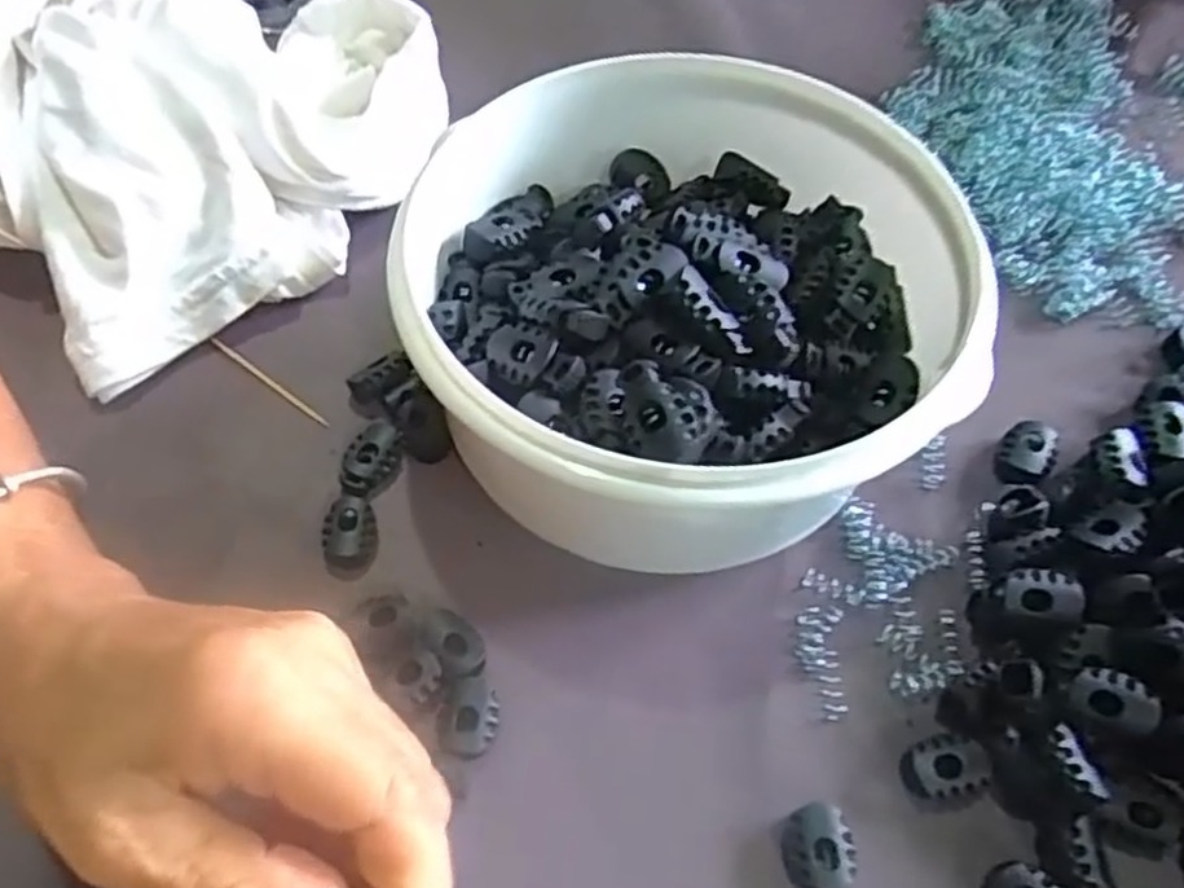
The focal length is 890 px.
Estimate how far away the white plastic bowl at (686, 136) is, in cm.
27.7
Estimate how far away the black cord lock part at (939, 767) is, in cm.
24.4
